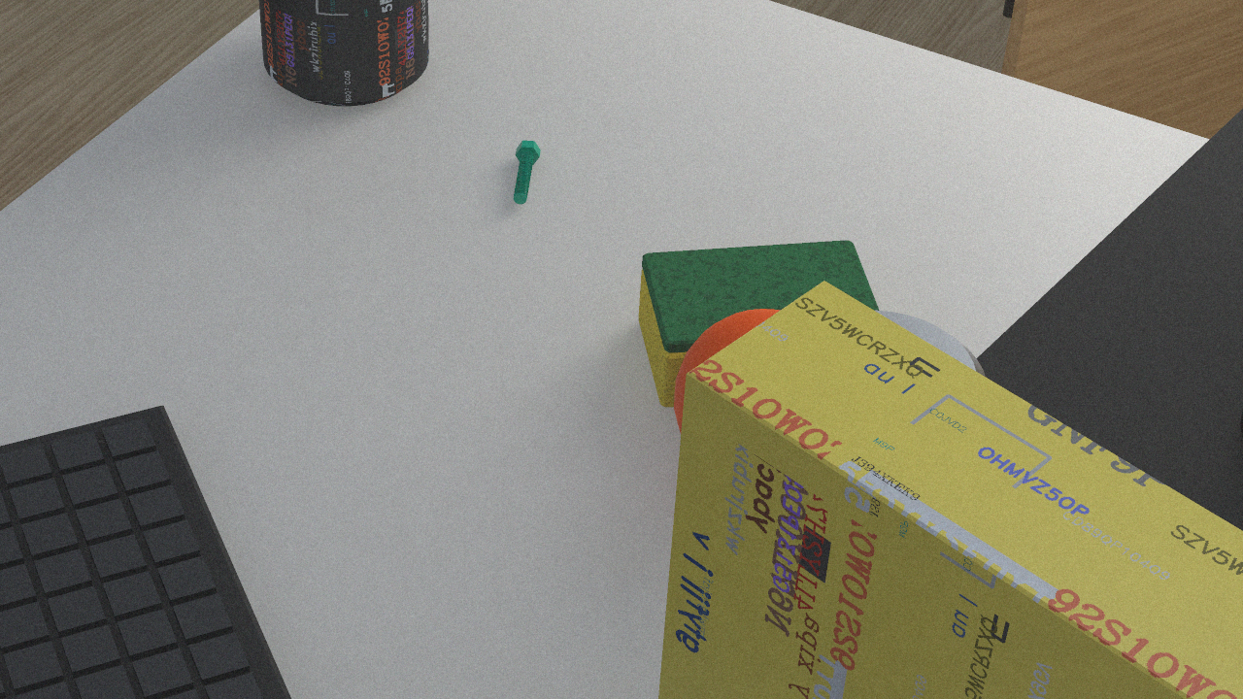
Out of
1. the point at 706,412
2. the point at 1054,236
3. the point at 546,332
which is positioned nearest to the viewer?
the point at 706,412

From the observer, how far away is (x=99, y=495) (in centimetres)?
78.5

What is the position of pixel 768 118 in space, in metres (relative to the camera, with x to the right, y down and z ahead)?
(0.067, -0.105, 1.011)

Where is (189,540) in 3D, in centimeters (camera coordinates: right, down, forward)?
(-15.0, 6.7, 77.0)

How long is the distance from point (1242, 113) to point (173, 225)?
0.492m

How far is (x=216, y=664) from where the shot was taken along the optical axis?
72.8 cm

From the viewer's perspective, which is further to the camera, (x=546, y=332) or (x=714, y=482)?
(x=546, y=332)

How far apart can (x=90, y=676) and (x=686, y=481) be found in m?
0.247

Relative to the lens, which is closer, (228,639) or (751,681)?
(751,681)

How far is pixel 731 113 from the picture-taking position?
1.014 metres

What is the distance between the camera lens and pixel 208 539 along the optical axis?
0.775m

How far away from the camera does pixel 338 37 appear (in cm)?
97.3

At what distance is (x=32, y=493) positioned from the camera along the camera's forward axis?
0.784 metres

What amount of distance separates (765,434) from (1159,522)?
9.7 cm

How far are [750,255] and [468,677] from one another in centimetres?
22.0

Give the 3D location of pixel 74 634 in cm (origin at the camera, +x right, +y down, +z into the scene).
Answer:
(-18.2, 9.5, 73.5)

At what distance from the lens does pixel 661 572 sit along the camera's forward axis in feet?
2.600

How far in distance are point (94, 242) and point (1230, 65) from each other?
1228 mm

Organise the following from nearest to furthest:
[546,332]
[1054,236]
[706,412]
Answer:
[706,412], [546,332], [1054,236]

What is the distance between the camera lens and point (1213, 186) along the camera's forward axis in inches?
38.82

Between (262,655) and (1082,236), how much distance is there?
41.5 cm

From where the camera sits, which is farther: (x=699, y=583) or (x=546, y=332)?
(x=546, y=332)

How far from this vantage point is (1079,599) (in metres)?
0.507
